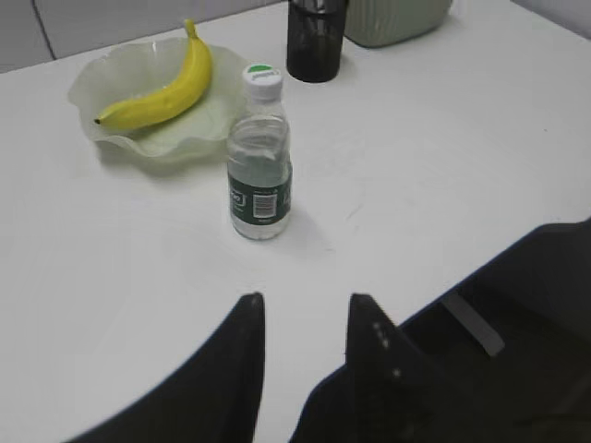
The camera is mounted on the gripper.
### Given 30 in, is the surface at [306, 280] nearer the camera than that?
yes

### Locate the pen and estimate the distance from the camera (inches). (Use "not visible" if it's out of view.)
not visible

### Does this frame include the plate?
yes

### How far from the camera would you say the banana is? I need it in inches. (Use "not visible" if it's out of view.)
about 21.4 in

